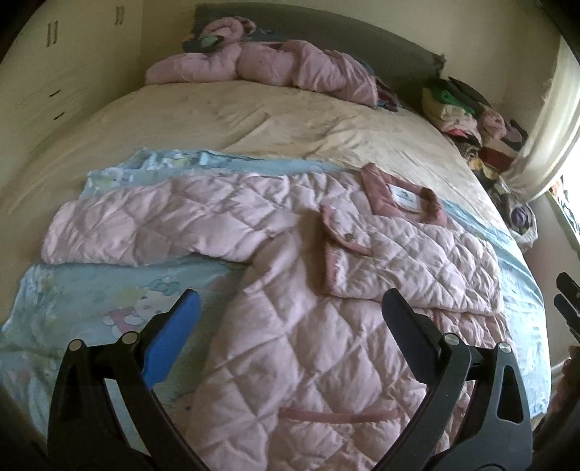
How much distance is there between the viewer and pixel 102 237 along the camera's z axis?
0.26 metres

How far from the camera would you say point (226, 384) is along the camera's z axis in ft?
0.60

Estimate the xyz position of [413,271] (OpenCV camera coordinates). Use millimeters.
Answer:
(177, 57, 280)

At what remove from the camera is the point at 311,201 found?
0.38 m

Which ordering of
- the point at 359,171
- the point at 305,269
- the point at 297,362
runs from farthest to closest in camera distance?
the point at 359,171 > the point at 305,269 > the point at 297,362

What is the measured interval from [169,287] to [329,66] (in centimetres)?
120.7

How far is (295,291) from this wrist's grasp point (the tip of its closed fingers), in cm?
15.3

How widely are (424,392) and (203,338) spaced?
301mm

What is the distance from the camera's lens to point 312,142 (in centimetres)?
60.2

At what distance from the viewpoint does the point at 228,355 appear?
0.20 meters

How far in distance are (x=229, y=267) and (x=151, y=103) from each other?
0.91m

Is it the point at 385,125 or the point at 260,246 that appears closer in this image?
the point at 260,246

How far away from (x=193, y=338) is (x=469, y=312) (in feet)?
1.46

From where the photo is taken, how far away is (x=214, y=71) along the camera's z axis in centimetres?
93.8

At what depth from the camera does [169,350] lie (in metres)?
0.07

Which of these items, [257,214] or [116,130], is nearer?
[257,214]

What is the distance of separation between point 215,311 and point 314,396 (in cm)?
16.4

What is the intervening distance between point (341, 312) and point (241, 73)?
1285mm

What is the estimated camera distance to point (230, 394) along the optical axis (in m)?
0.18

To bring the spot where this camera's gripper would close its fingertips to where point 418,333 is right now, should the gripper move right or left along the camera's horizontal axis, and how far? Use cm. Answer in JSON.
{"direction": "right", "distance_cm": 4.9}

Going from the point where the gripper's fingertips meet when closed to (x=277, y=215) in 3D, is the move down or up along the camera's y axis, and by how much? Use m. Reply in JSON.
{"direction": "up", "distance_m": 0.060}

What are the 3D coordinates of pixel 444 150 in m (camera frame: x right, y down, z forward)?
(0.828, -0.438, 0.922)

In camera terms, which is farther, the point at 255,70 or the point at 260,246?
the point at 255,70

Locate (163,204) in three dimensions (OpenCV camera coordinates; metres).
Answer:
(-0.203, -0.044, 0.316)

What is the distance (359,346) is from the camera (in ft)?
0.78

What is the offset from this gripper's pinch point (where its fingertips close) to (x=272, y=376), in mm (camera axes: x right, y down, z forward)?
(-18, 119, 71)

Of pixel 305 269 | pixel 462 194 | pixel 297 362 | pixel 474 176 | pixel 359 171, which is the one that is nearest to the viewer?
pixel 297 362
